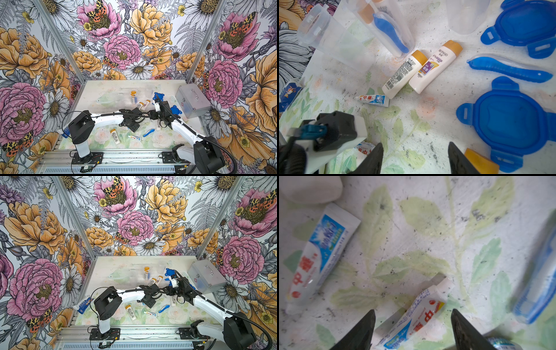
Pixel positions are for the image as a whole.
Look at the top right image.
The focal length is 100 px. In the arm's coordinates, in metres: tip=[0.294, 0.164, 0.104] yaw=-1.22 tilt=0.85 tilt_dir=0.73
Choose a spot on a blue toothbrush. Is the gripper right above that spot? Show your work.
Blue toothbrush: pixel (389, 31)
Where the gripper would land: (435, 136)
Offset right in the picture ≈ -0.063 m
Offset up in the picture ≈ 0.179 m
Picture right, in the arm's axes = (cos(yaw), sin(yaw)) = (cos(-1.22), sin(-1.22)) = (0.344, -0.939)
Picture up, in the arm's axes = (-sin(yaw), cos(yaw)) = (0.939, 0.344)
Move = offset right · picture right + offset up · picture up = -0.063 · (0.344, -0.939) + 0.179 · (0.939, 0.344) = (0.146, 0.121) m
Target = tip + move = (0.294, 0.164) + (0.146, 0.121) = (0.440, 0.285) m
Distance to move = √(0.146² + 0.121²) = 0.190 m
Lined up (within 0.02 m)? 0.190 ≥ 0.02, so no
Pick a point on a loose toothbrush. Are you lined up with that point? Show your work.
Loose toothbrush: pixel (508, 69)
Where the gripper would land: (435, 136)
Offset right in the picture ≈ 0.124 m
Offset up in the picture ≈ 0.098 m
Picture right, in the arm's axes = (cos(yaw), sin(yaw)) = (cos(-1.22), sin(-1.22)) = (0.344, -0.939)
Picture up, in the arm's axes = (-sin(yaw), cos(yaw)) = (0.939, 0.344)
Move = offset right · picture right + offset up · picture up = 0.124 · (0.344, -0.939) + 0.098 · (0.939, 0.344) = (0.135, -0.083) m
Target = tip + move = (0.294, 0.164) + (0.135, -0.083) = (0.429, 0.081) m
Distance to move = √(0.135² + (-0.083)²) = 0.158 m
Lined up (within 0.02 m)? 0.158 ≥ 0.02, so no
